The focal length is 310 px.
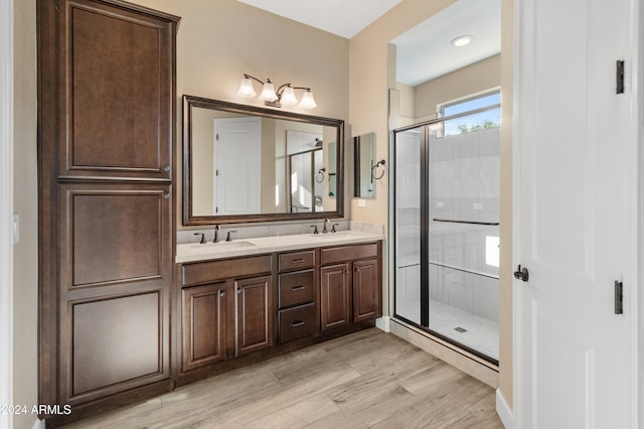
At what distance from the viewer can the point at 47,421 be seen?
5.79 ft

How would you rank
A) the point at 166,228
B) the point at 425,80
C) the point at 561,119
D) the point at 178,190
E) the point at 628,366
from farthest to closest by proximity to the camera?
the point at 425,80
the point at 178,190
the point at 166,228
the point at 561,119
the point at 628,366

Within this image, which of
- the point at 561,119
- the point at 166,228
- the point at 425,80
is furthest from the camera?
the point at 425,80

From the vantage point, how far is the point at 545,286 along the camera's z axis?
1.27 metres

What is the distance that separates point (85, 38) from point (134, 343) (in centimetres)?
181

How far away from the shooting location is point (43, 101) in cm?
166

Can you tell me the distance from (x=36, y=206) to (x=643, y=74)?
2479mm

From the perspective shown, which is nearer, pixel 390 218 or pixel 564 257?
pixel 564 257

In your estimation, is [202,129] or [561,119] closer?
[561,119]

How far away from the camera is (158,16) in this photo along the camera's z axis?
1938 millimetres

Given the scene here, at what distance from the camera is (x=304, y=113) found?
3.22 metres

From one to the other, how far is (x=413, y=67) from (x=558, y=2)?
295 cm

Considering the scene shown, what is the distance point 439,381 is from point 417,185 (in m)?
1.65

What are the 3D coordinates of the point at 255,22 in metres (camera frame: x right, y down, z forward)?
(-0.63, -1.81, 2.93)

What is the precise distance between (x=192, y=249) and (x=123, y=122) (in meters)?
0.97

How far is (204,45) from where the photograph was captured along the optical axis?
2.68 meters

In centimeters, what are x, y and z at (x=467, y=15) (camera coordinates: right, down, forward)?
(130, -177, 277)

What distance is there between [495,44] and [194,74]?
3.08 meters

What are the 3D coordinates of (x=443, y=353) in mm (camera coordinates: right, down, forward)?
(982, 1129, 2518)

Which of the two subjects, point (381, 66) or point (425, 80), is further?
point (425, 80)

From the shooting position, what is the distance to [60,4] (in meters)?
1.69

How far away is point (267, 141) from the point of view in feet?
9.84

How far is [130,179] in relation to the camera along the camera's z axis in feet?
6.20
